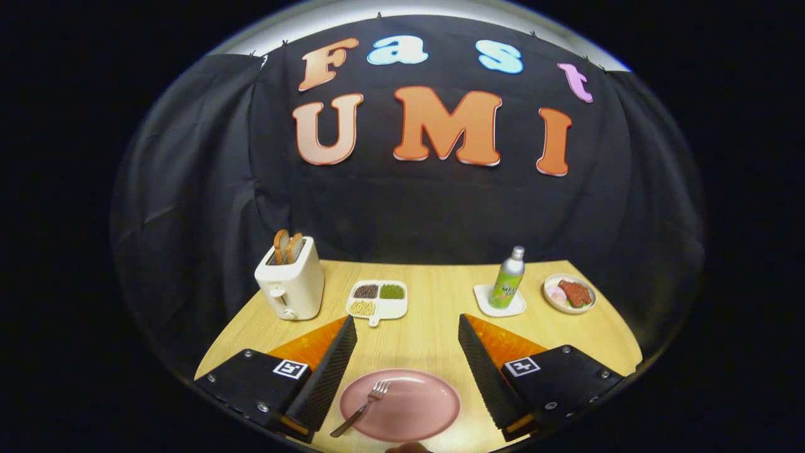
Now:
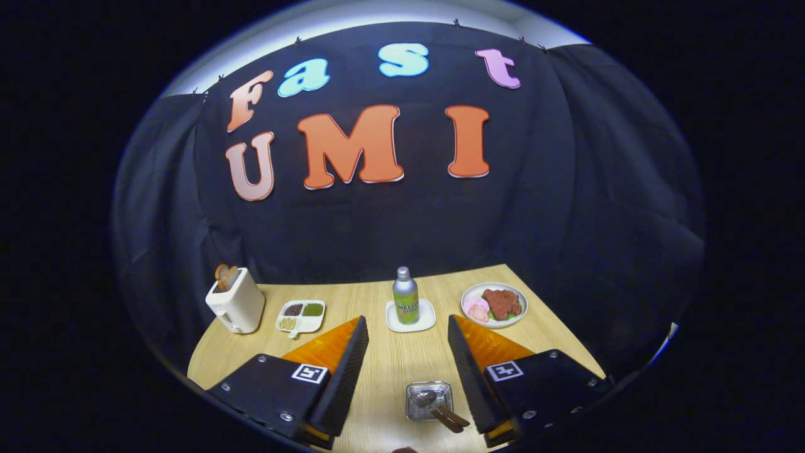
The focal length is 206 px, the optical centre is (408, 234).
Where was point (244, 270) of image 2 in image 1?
[309, 240]
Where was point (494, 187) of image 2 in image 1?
[567, 188]
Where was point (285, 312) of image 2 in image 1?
[356, 294]
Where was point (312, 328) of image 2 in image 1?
[396, 314]
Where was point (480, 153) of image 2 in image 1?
[563, 155]
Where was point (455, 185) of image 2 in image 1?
[537, 180]
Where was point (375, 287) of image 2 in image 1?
[454, 271]
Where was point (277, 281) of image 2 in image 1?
[332, 257]
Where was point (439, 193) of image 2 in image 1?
[523, 185]
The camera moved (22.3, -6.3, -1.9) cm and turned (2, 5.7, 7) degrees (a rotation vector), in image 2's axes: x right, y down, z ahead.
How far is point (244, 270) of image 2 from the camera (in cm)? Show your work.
Match in image 1: (309, 240)
Lens distortion: too large to triangulate
Depth ≈ 52.0 cm
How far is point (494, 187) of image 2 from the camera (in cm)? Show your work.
Match in image 1: (567, 188)
Lens distortion: too large to triangulate
Depth ≈ 69.6 cm
